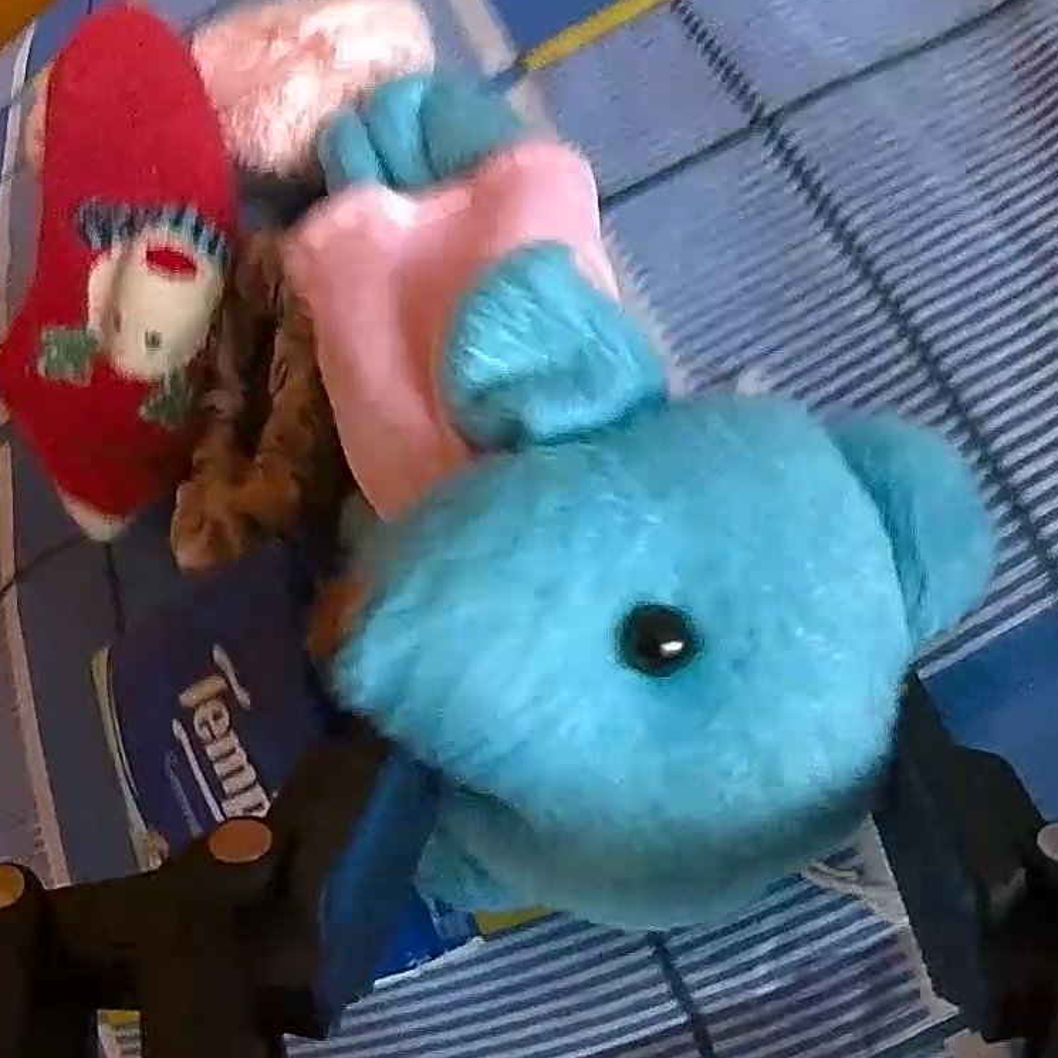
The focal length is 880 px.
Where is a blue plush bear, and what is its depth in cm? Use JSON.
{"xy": [642, 635], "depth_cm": 8.1}
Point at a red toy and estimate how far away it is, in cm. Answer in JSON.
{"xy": [138, 186], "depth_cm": 14.4}
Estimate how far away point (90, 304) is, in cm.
14.6
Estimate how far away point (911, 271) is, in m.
0.147
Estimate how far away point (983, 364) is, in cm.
13.8
